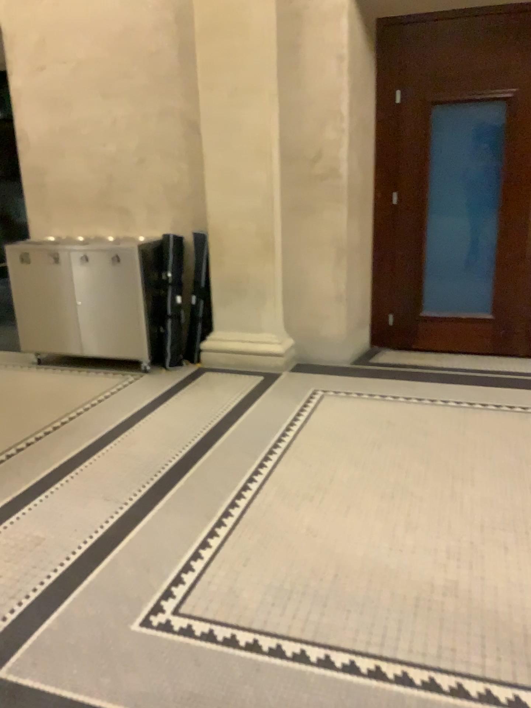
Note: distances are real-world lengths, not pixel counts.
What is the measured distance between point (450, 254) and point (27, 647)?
3.99 meters

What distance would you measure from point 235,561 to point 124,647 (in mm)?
551

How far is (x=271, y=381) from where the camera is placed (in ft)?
14.4

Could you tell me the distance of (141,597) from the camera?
7.06 ft

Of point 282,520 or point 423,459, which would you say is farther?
point 423,459

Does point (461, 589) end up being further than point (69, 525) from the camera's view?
No

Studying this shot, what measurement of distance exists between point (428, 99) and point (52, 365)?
3.66 m

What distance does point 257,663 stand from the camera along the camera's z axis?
1.85 m

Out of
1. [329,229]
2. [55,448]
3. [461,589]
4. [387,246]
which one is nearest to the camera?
[461,589]

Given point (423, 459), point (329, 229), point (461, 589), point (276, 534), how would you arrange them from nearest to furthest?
point (461, 589) → point (276, 534) → point (423, 459) → point (329, 229)

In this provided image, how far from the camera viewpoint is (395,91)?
4.58 meters

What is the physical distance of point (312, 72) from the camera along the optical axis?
4.19 meters

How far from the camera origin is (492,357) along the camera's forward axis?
4.75m

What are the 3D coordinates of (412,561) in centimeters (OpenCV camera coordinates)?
(58, 84, 231)

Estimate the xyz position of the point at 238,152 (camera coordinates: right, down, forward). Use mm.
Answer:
(-195, -1426, 4355)

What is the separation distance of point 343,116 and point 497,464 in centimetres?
270

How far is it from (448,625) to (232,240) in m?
3.22

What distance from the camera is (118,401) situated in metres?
4.11

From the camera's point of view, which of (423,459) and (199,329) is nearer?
(423,459)

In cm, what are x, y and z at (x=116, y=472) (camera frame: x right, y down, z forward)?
(-77, 66, 308)

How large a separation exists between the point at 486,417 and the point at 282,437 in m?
1.28

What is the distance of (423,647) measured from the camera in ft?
6.19

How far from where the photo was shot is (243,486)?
292 centimetres
